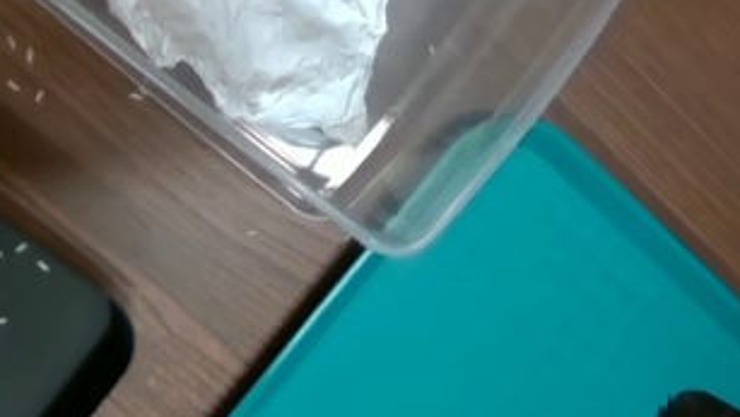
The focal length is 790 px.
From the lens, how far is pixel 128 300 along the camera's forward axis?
378 mm

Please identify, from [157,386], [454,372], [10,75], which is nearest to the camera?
[10,75]

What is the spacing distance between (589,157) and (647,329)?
0.11 metres

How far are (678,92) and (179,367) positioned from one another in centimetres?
31.5

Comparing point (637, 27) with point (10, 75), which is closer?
point (10, 75)

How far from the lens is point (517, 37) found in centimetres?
37.5

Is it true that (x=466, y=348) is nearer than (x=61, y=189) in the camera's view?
No

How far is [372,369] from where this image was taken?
0.42m

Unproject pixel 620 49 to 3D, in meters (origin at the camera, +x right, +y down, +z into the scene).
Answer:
(0.138, -0.089, 0.445)

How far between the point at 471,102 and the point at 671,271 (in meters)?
0.17

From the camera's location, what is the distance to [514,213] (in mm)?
435

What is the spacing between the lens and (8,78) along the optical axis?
1.126ft

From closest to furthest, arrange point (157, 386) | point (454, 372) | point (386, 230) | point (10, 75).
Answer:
point (386, 230)
point (10, 75)
point (157, 386)
point (454, 372)

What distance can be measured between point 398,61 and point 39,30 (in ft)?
0.58

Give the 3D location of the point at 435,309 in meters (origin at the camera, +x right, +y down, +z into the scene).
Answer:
(0.033, 0.053, 0.430)

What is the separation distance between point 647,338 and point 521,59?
0.690 ft

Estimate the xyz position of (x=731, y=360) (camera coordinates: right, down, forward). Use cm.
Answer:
(21.2, 8.9, 49.6)

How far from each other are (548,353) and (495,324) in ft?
0.12

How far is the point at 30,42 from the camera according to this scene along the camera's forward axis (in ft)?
1.13

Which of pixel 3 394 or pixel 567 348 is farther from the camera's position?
pixel 567 348

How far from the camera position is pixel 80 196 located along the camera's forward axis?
362mm

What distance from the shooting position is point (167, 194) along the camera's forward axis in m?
0.38

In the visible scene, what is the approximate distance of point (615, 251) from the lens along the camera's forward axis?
460 millimetres
